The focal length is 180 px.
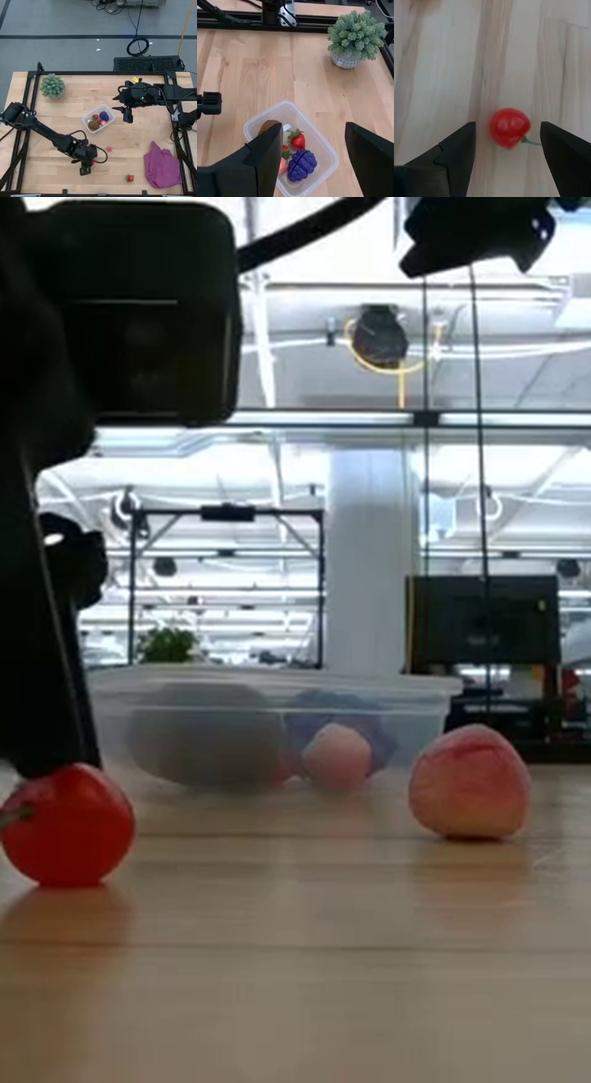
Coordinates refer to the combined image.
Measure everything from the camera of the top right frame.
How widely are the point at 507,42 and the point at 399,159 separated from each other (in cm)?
10.8

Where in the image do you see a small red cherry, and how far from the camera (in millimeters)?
[508, 127], 108 millimeters

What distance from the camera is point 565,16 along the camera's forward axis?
0.490 ft

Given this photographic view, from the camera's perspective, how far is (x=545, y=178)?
0.131 metres

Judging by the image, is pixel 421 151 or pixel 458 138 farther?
pixel 421 151

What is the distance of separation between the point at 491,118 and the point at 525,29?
0.074m

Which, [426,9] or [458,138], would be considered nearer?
[458,138]

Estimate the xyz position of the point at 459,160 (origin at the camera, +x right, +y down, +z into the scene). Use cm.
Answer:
(-1.3, 2.5, 7.2)

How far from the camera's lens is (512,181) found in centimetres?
12.4

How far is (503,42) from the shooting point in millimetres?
133

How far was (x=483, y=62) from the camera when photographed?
0.128m

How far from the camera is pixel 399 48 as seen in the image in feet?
0.375

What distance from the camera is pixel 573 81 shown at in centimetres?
14.5

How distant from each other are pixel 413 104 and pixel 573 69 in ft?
0.412

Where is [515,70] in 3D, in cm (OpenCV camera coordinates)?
(1.7, -2.1, 13.3)

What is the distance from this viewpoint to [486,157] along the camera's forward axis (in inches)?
4.77

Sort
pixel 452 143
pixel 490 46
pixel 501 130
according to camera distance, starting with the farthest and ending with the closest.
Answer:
pixel 490 46 → pixel 501 130 → pixel 452 143

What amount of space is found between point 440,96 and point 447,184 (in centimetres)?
6.8
